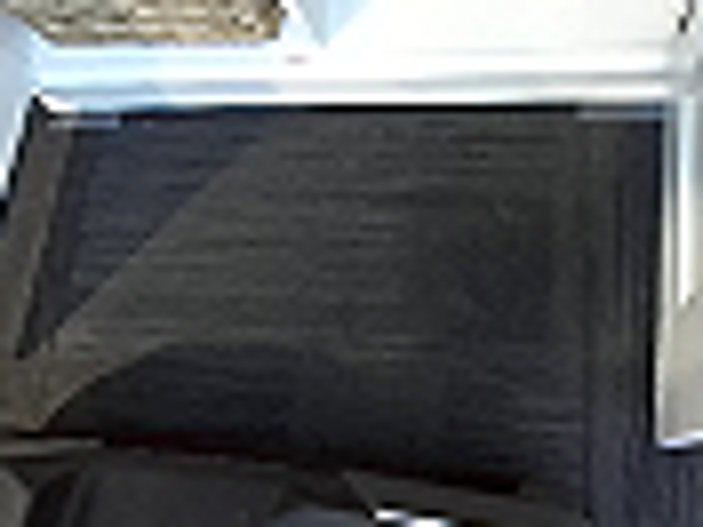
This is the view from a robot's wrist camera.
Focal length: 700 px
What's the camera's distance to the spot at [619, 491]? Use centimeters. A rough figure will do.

70 cm

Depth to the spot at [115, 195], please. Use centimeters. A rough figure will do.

94 cm

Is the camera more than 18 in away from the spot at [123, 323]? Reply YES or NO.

YES

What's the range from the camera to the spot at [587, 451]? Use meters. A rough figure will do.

0.72 m

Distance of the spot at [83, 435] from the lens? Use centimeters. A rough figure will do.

87 cm

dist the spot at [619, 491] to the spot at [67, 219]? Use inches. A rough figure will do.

29 in

